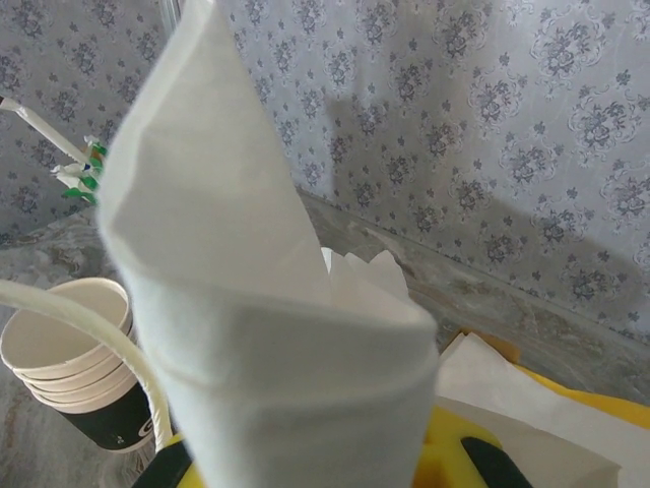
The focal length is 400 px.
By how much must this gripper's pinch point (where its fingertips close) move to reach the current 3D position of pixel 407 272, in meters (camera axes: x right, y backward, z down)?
(0.116, -0.476, 0.005)

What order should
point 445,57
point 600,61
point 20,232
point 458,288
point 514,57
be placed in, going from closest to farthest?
point 600,61 < point 514,57 < point 445,57 < point 458,288 < point 20,232

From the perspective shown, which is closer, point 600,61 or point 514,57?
point 600,61

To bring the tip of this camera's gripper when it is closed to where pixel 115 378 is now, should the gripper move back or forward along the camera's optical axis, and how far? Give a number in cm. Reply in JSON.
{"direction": "forward", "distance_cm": 20.9}

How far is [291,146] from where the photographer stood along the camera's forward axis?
734mm

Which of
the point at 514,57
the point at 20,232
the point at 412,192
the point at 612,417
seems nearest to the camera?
the point at 612,417

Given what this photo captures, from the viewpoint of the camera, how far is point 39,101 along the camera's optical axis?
0.636m

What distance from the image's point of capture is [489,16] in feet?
1.411

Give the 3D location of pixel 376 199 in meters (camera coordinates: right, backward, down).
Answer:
(0.083, -0.664, -0.075)

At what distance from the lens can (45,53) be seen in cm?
61.9

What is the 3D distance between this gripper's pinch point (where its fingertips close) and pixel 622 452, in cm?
34.9

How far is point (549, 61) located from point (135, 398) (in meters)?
0.518

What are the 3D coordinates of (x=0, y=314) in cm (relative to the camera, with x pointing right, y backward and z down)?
(-42.3, -50.9, 9.1)

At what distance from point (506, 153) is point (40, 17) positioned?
0.705m

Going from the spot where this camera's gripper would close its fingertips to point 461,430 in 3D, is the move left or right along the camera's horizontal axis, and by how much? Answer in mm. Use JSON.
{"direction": "right", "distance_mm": 21}

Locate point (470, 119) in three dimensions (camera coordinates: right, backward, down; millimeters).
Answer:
(182, -498, -157)

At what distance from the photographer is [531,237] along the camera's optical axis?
0.520 meters

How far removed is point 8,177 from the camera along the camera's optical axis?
25.38 inches

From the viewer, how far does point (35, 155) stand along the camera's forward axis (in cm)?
66.1

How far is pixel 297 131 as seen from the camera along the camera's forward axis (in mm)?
706

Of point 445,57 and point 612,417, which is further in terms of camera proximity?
point 445,57

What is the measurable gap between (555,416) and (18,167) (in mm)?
823

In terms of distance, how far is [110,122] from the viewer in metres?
0.734

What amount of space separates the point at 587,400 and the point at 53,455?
1.637ft

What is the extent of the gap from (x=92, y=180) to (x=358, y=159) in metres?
0.390

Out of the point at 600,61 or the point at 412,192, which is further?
the point at 412,192

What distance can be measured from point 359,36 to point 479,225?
31.1 cm
